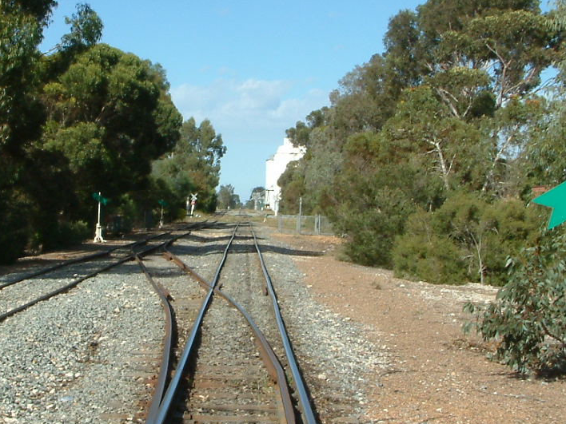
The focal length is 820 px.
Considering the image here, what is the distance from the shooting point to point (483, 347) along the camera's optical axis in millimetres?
11371

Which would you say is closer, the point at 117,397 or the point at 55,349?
the point at 117,397

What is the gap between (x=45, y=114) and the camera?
30.9 m

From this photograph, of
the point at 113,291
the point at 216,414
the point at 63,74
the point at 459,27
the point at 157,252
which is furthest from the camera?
the point at 459,27

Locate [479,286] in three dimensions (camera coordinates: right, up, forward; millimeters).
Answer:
(5077, -1936, 21502)

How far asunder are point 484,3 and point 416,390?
4007cm

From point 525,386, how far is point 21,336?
6.16m

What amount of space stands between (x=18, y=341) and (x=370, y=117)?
163 ft

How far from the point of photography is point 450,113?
42155 millimetres

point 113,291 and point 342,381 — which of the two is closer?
point 342,381

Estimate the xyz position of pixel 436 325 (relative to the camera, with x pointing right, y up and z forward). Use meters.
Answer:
(2.57, -1.92, 13.91)

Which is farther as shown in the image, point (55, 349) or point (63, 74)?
point (63, 74)

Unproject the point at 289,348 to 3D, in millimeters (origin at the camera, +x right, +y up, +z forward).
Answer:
(78, -1596, 9553)

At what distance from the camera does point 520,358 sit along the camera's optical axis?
9.55 meters

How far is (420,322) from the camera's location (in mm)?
14130

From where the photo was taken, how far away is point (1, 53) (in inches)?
840

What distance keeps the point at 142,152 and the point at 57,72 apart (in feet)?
50.1

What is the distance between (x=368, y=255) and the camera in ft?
92.4

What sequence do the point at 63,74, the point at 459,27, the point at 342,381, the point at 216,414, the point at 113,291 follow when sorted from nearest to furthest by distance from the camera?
the point at 216,414 → the point at 342,381 → the point at 113,291 → the point at 63,74 → the point at 459,27

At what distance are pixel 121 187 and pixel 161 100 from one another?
20530 millimetres

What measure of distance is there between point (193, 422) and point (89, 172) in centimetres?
3241

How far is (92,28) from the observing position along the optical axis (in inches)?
1013

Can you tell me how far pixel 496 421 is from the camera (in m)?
7.25
